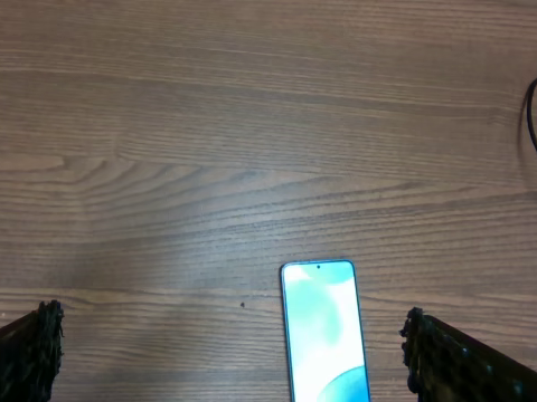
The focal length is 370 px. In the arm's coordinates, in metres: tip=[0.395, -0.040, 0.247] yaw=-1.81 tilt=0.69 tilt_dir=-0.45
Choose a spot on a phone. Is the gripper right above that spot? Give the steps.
Phone: at (321, 307)
Where the gripper would land: (188, 296)
Gap right in the picture ≈ 0.127 m
Gap up in the picture ≈ -0.010 m
Picture right, in the arm's axes = (cos(yaw), sin(yaw)) = (cos(-1.81), sin(-1.81)) = (-0.237, -0.972)
Picture up, in the arm's axes = (-sin(yaw), cos(yaw)) = (0.972, -0.237)
Move = gap right * picture right + gap up * picture up = 0.127 * (-0.237, -0.972) + (-0.010) * (0.972, -0.237) = (-0.040, -0.121) m
New position = tip + move = (0.395, -0.040) + (-0.040, -0.121) = (0.355, -0.161) m
Length of the move = sqrt((-0.040)^2 + (-0.121)^2) = 0.127 m
Lined up (within 0.02 m)? 0.127 >= 0.02, so no
